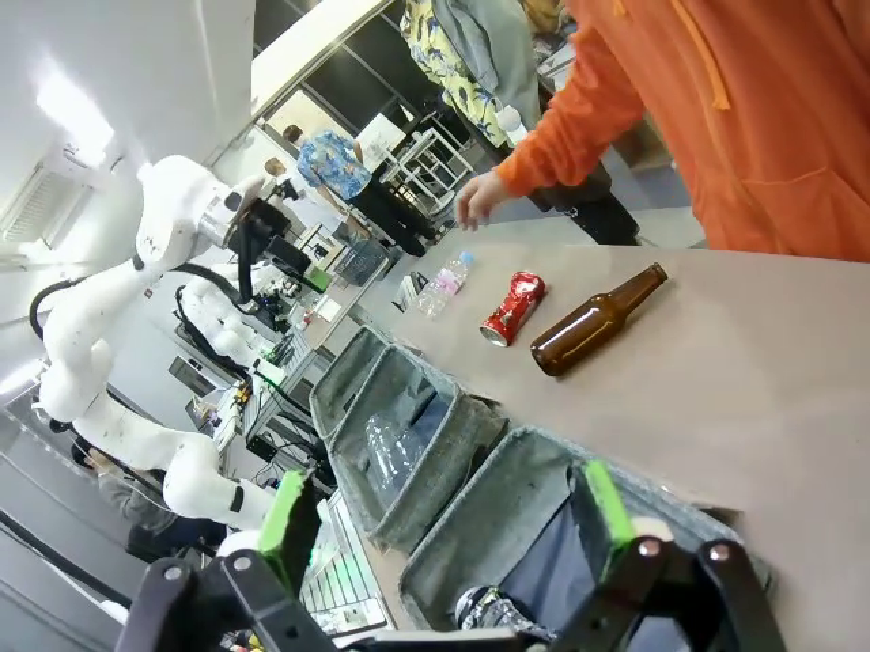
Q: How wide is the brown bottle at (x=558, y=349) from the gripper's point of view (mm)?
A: Just about 53 millimetres.
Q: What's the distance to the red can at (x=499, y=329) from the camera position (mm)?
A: Roughly 743 millimetres from the viewpoint.
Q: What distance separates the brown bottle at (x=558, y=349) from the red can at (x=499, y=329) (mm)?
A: Roughly 168 millimetres in a straight line.
